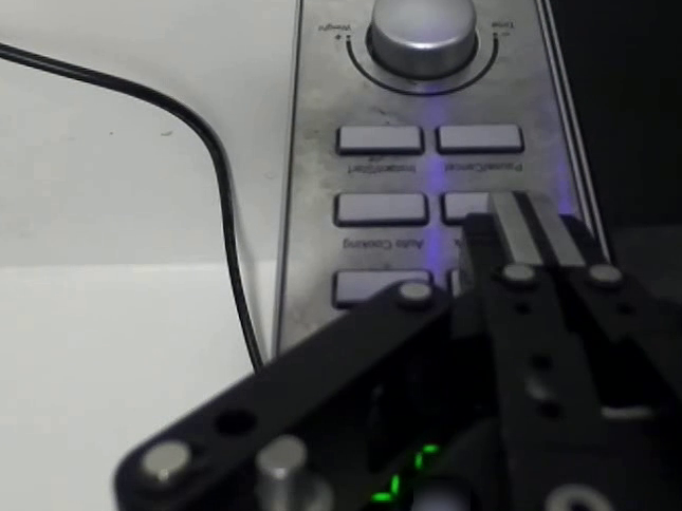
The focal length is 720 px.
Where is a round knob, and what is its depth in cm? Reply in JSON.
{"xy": [424, 41], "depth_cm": 20.3}
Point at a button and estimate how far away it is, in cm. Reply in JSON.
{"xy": [358, 208], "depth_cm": 18.1}
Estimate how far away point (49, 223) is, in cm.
46.2
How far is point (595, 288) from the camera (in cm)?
12.2
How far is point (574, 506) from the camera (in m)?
0.072
